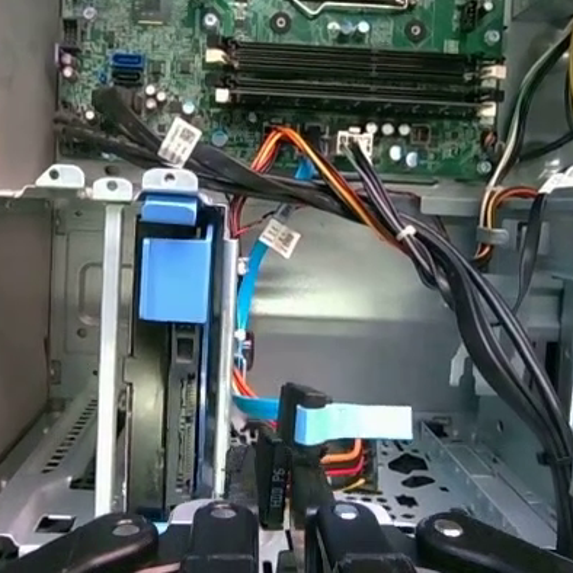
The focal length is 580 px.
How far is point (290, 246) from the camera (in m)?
0.28
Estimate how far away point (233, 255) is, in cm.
19.3
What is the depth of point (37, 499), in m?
0.21
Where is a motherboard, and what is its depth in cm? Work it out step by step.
Location: (329, 6)
Opposite edges: (63, 10), (502, 28)
Size in pixels = √((502 − 63)² + (28 − 10)²) = 439 px
Physical size ≈ 24.2 cm
Depth = focal length × physical size ÷ size in pixels = 580 × 24.2 ÷ 439 = 32.0 cm
